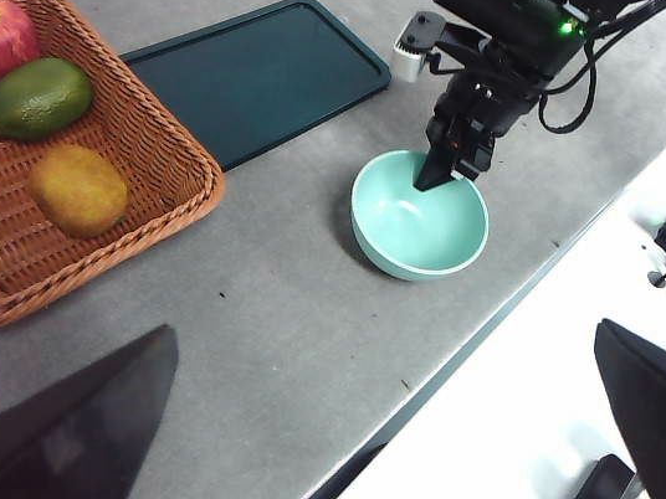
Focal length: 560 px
1. Relative to where the hand is now, is the wicker basket near (157, 152) left or right?
left
2. How far is the wicker basket near (157, 152) from where the picture was taken in cm?
45.3
3. If we only count the gripper's forward direction, how far is the yellow-orange fruit near (80, 189) from the fingertips in cm?
27.4
4. The yellow-orange fruit near (80, 189), left of the hand or right of it?
left
